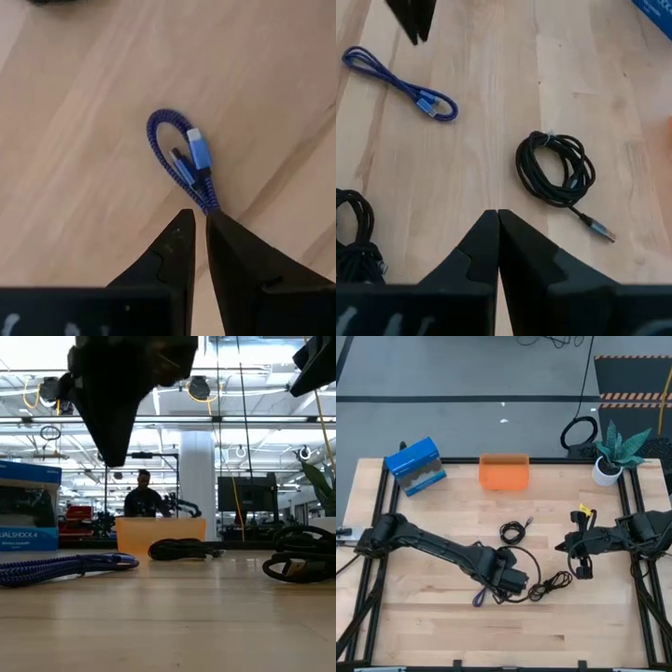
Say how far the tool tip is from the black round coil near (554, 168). Approximately 9.8 in.
